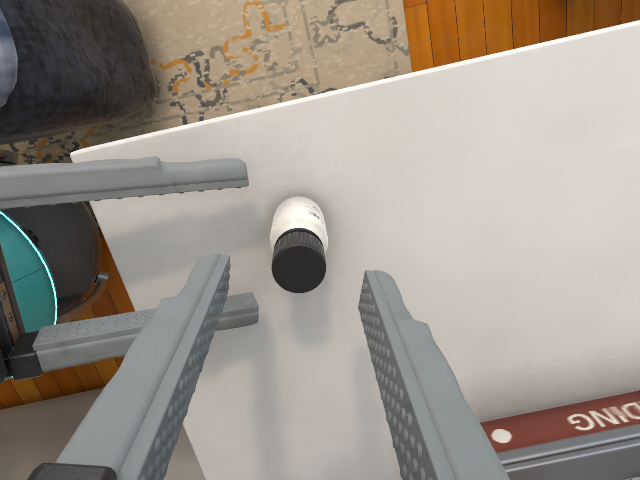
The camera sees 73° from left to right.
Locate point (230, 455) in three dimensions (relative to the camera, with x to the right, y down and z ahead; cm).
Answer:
(-6.4, 15.3, 30.6)

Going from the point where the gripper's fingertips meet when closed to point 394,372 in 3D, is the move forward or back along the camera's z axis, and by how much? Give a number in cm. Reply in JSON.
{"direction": "back", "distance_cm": 5.6}

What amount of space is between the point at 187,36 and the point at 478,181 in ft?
2.659

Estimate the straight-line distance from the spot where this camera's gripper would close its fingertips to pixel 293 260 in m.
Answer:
0.014

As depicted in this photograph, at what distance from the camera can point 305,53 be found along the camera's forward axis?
2.915 feet

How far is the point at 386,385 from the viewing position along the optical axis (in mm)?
117

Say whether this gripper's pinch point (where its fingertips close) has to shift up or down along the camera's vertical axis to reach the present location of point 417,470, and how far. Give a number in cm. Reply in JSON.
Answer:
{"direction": "down", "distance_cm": 3.1}

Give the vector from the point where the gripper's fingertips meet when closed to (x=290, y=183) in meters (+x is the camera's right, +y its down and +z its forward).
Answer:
(-0.007, -0.048, 0.073)

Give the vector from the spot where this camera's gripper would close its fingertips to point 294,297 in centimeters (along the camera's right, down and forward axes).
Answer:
(-0.6, 1.9, 9.8)

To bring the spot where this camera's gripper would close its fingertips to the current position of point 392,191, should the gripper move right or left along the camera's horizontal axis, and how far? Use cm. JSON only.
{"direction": "right", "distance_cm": 5.1}

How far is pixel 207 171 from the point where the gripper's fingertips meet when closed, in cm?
6.5

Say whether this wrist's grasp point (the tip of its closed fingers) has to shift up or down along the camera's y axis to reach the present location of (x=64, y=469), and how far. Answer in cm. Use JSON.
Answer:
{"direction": "down", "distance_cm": 1.9}

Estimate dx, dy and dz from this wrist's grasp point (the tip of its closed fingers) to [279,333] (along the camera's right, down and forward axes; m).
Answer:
(-0.016, 0.043, 0.106)

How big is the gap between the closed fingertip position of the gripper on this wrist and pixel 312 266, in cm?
1.6

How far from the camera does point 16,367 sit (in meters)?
0.186

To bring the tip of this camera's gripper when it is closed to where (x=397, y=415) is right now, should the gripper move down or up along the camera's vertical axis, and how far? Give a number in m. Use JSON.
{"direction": "down", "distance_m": 0.027}

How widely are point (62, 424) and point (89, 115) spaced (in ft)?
2.657

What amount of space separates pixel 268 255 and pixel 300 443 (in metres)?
0.145

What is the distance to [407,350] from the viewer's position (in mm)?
115

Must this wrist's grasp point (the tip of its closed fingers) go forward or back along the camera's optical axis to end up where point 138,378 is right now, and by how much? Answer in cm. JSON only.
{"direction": "back", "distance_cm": 7.6}
